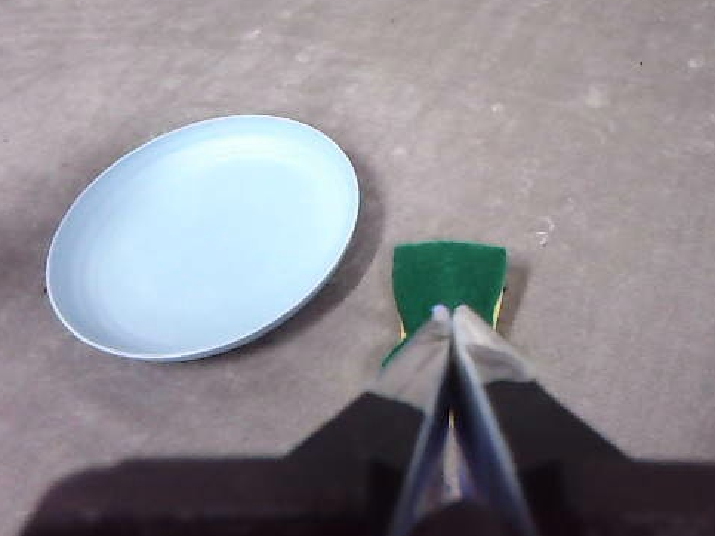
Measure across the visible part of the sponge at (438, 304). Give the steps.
True size ≈ 6.0 cm
Edges: (395, 300), (498, 310)
Size in the image = √((498 − 395)² + (310 − 300)²) = 103 px
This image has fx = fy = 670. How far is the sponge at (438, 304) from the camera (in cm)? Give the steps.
Depth = focal length × true size / size in the image = 670 × 6.0 / 103 = 39.0 cm
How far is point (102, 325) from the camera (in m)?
0.398
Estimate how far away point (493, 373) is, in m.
0.101
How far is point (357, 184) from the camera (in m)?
0.440
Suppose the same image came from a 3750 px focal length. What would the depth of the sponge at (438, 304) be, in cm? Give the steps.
Depth = focal length × true size / size in the image = 3750 × 6.0 / 103 = 218.4 cm
